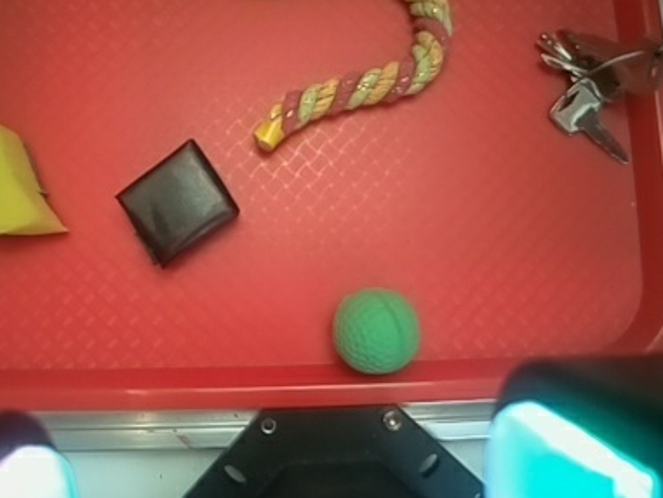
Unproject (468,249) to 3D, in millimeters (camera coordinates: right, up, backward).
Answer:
(71, 0, -302)

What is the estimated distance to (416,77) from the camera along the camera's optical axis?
29.3cm

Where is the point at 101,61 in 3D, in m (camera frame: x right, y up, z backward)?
(-0.121, 0.100, -0.293)

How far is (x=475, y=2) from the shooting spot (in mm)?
315

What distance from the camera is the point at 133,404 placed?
0.881 ft

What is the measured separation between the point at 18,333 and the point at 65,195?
0.074m

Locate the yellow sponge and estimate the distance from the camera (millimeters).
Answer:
(0, 181), 261 millimeters

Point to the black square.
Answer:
[178, 199]

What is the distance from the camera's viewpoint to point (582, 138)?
313 millimetres

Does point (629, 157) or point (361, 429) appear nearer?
point (361, 429)

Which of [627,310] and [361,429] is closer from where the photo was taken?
[361,429]

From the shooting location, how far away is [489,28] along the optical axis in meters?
0.315

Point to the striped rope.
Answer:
[428,33]

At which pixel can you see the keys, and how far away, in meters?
(596, 89), 0.308 meters

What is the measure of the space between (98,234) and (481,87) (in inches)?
8.48

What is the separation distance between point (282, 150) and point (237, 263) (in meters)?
0.063

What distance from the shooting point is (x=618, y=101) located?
1.035 feet

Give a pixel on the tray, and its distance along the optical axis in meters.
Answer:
[281, 376], 0.280 meters

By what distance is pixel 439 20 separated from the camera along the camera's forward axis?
0.968 ft

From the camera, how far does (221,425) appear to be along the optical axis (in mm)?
285

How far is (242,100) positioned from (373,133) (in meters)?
0.071

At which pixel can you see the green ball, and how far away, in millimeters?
(378, 329), 255 millimeters
